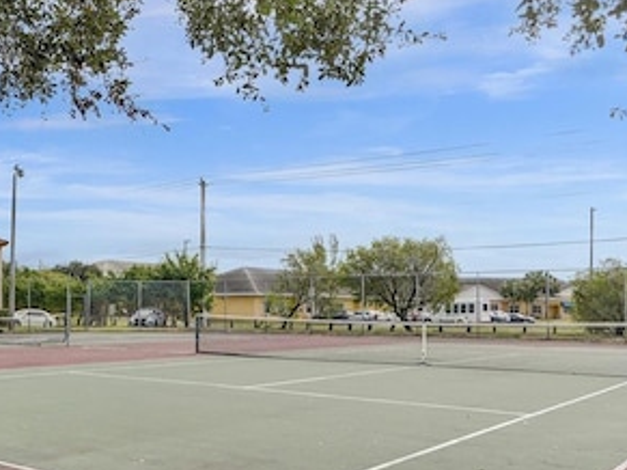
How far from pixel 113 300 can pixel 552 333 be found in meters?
23.6

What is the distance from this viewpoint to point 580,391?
45.9ft

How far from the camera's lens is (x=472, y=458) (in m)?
7.60

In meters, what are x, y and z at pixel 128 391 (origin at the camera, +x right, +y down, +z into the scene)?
(-3.14, 2.64, 12.55)

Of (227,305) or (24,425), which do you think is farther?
(227,305)

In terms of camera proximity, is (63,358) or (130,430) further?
(63,358)

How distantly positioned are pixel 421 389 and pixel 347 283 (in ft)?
99.7

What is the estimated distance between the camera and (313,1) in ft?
21.8

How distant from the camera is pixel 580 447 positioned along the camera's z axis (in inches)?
330

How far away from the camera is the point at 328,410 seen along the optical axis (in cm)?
1070

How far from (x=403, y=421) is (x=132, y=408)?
3733 millimetres

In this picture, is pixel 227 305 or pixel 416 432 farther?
pixel 227 305

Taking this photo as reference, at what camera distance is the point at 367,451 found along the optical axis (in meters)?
7.76

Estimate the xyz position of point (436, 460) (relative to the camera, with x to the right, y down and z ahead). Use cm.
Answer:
(116, 217, 745)

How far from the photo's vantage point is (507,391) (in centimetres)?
1370

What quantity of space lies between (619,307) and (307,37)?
104 ft

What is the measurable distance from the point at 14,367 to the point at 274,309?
1200 inches

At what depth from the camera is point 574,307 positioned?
39.3 m

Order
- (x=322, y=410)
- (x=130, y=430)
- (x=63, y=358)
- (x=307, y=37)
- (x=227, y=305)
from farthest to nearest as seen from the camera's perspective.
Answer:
(x=227, y=305), (x=63, y=358), (x=322, y=410), (x=130, y=430), (x=307, y=37)

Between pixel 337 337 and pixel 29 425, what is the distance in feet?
91.3

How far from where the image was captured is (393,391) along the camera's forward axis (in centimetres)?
1339

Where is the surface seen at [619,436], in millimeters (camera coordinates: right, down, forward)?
(3431, 2323, 9173)

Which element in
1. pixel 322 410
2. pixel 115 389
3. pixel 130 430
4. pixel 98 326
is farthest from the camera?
pixel 98 326
